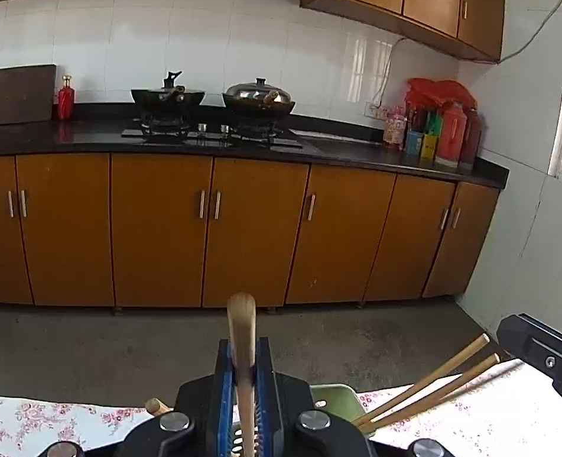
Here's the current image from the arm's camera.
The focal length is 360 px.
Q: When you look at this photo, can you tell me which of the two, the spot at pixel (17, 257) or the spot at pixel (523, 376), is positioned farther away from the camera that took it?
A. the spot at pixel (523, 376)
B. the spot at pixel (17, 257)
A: B
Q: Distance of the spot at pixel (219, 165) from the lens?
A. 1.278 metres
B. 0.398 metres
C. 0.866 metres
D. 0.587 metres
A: A
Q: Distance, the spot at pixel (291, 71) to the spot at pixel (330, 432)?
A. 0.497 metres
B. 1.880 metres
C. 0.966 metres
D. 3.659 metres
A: B
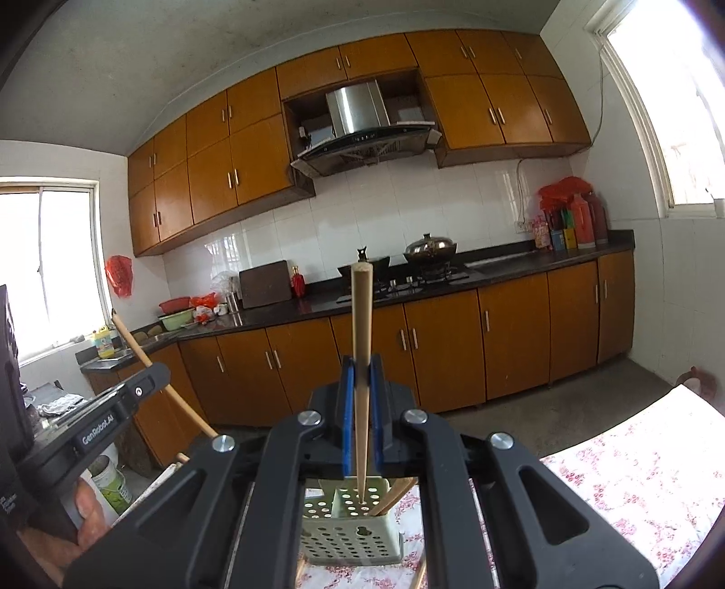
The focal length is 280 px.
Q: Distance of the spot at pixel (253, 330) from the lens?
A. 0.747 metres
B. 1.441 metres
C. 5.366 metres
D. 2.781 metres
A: B
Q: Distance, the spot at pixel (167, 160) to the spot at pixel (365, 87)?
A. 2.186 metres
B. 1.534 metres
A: B
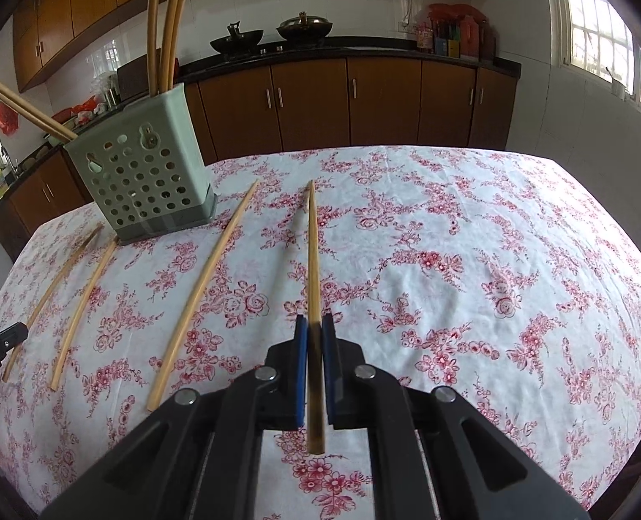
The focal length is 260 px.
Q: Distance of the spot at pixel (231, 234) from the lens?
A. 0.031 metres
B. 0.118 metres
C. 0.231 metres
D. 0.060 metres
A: C
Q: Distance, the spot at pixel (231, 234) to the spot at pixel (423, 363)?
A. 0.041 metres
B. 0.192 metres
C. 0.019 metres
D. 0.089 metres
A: B
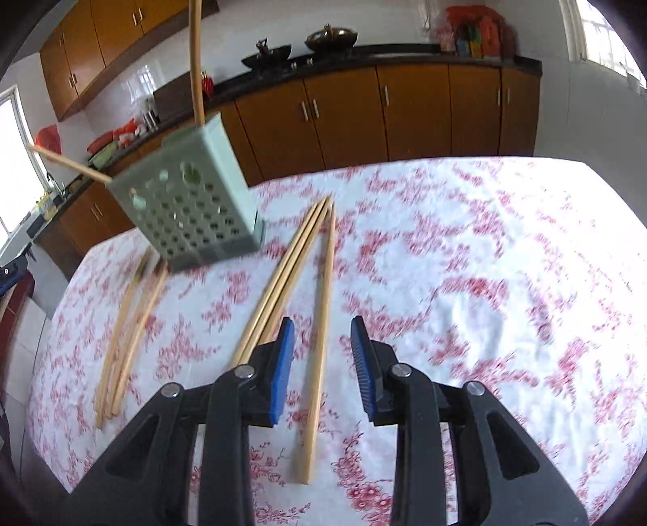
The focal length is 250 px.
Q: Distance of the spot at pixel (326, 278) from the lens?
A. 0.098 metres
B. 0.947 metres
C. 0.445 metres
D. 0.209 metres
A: D
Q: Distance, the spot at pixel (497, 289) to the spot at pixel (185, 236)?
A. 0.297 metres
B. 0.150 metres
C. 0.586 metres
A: A
